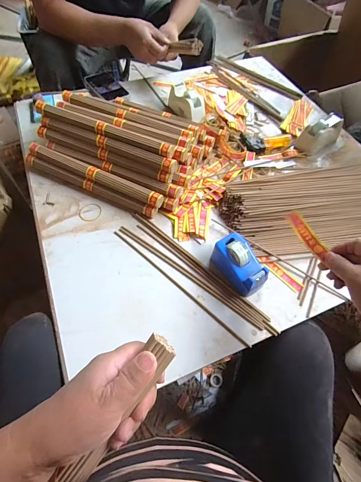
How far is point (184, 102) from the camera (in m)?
0.70
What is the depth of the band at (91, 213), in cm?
56.6
